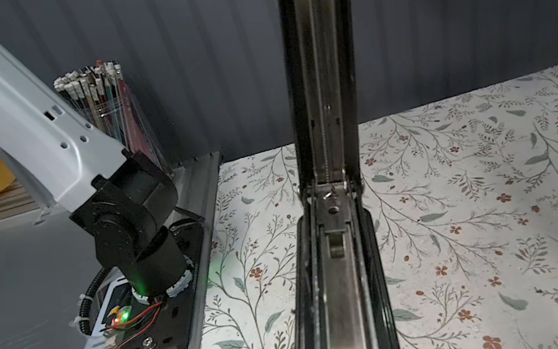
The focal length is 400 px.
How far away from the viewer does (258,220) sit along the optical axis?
0.564 m

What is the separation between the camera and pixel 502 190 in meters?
0.453

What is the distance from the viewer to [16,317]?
1.809 ft

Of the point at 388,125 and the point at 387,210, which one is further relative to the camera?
the point at 388,125

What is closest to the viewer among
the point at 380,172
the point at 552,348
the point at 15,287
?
the point at 552,348

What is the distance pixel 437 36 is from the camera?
0.689m

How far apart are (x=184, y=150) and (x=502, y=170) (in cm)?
54.3

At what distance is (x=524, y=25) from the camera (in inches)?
26.94

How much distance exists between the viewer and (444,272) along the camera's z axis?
0.386 meters

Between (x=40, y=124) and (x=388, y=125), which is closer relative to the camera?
(x=40, y=124)

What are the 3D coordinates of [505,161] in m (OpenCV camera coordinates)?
(0.308, -0.018, 0.495)

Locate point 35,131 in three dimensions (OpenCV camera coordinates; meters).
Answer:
(-0.199, -0.031, 0.393)

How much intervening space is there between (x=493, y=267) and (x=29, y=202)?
791mm

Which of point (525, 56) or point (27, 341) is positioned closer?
point (27, 341)

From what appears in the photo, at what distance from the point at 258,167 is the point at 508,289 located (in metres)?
0.437

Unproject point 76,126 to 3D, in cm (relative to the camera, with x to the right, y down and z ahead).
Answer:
(-17.6, -3.8, 41.2)

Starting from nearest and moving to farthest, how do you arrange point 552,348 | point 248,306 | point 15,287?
point 552,348 → point 248,306 → point 15,287

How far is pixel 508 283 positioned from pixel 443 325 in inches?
3.18

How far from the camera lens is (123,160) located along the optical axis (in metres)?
0.429

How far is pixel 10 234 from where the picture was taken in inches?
29.00

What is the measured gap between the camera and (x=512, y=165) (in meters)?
0.484

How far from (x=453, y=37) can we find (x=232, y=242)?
512mm

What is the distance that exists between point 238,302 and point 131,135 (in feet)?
1.086
